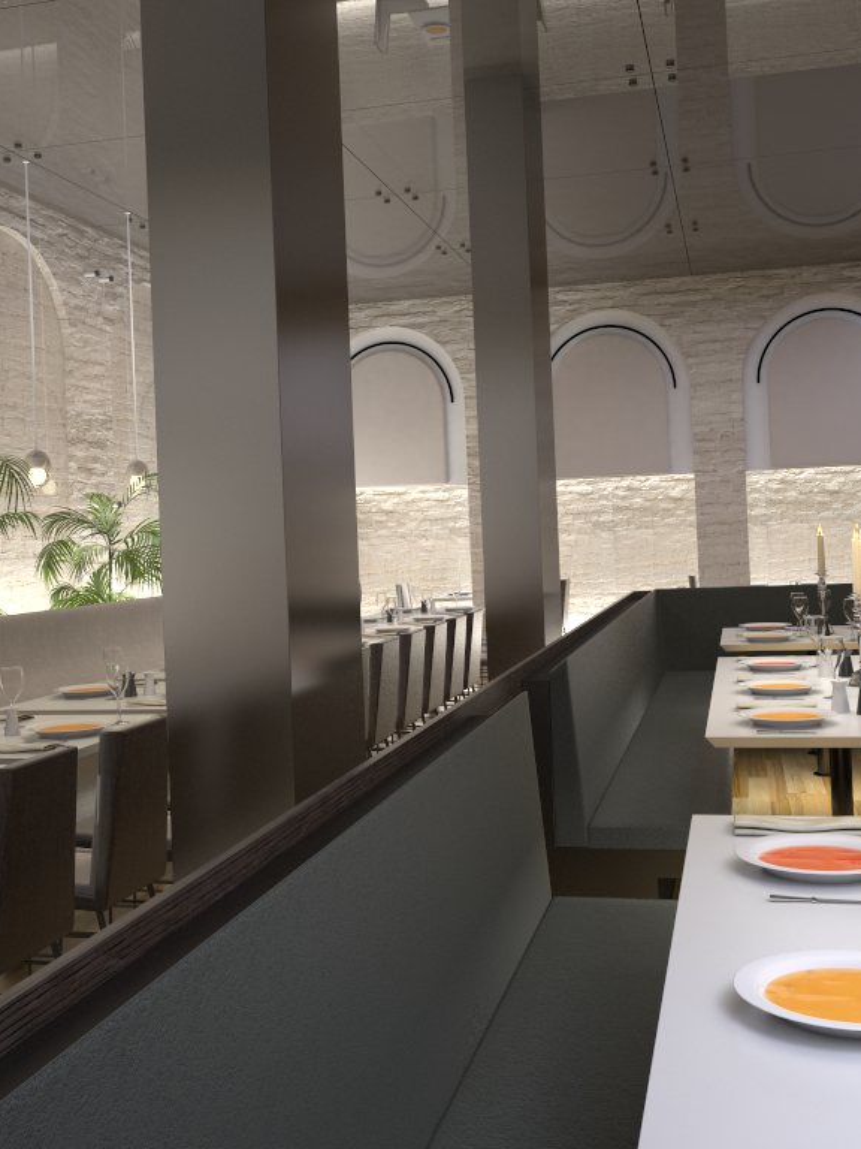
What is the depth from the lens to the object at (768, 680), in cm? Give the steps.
Edge pixels: (735, 680), (806, 680)
Real span across the view ≈ 30.0 cm
Span in pixels = 806 - 735 = 71 px
Focal length ≈ 1320 px
Distance from the camera = focal length * real span / span in pixels = 1320 * 30.0 / 71 = 557.7 cm
